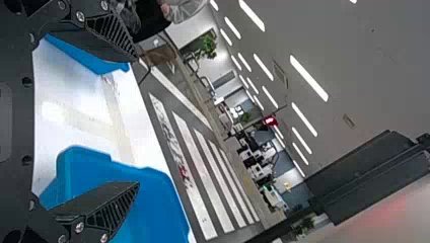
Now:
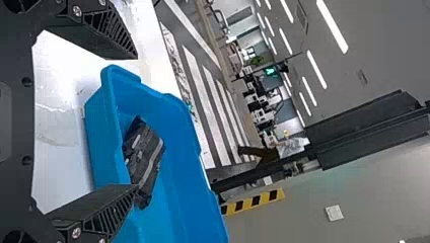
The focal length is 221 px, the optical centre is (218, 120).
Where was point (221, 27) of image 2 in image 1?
[208, 91]
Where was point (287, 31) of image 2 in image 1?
[269, 88]
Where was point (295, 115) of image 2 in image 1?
[293, 166]
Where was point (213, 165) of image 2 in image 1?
[215, 233]
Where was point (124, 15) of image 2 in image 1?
[104, 92]
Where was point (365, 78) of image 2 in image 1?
[352, 122]
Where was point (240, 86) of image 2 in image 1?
[233, 144]
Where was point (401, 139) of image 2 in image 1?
[405, 180]
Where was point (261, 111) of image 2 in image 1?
[257, 166]
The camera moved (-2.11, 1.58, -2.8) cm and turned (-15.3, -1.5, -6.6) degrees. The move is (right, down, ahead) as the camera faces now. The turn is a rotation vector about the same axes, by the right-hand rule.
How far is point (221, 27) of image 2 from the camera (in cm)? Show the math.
In image 1: (208, 91)
Lens distortion: small
With the camera's turn undone = (208, 91) rotated by (15.3, 1.5, 6.6) degrees = (221, 27)
Disparity in x = 221 - 221 = 0 px, too small to triangulate
Estimated depth ≈ 715.8 cm
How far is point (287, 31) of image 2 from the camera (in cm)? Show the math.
In image 1: (269, 88)
Lens distortion: small
With the camera's turn undone = (269, 88) rotated by (15.3, 1.5, 6.6) degrees = (286, 31)
Disparity in x = 286 - 287 = -1 px, too small to triangulate
Estimated depth ≈ 636.5 cm
